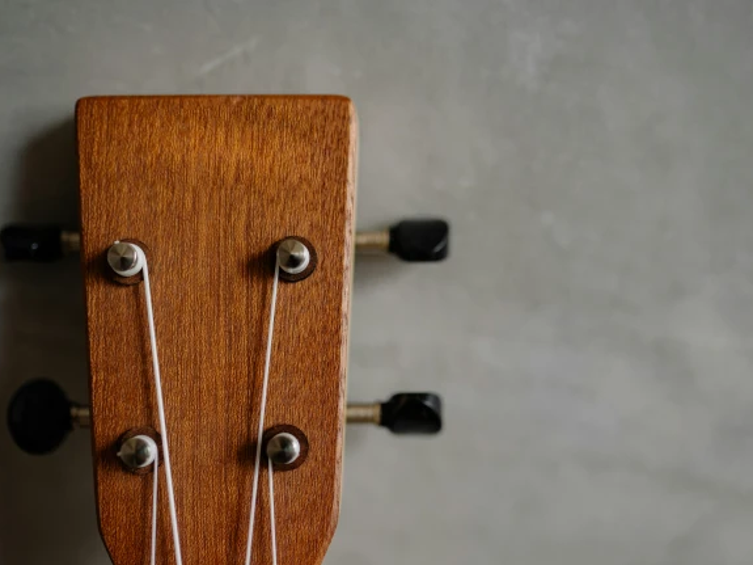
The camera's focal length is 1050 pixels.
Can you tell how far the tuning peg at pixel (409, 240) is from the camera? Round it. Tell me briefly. Roughly 25 centimeters from the viewpoint.
